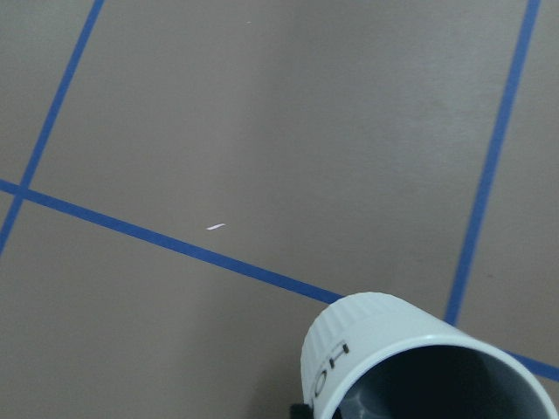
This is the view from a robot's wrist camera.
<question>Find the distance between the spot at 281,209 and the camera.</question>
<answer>approximately 0.345 meters</answer>
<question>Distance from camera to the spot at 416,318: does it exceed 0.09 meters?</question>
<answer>yes</answer>
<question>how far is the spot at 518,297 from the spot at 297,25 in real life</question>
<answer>approximately 0.298 meters</answer>
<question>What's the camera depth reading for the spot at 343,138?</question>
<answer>approximately 0.350 meters</answer>
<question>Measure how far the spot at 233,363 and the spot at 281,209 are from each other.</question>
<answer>approximately 0.132 meters</answer>
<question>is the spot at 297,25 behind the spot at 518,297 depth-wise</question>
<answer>yes</answer>
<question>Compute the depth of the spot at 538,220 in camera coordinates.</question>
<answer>approximately 0.321 meters</answer>
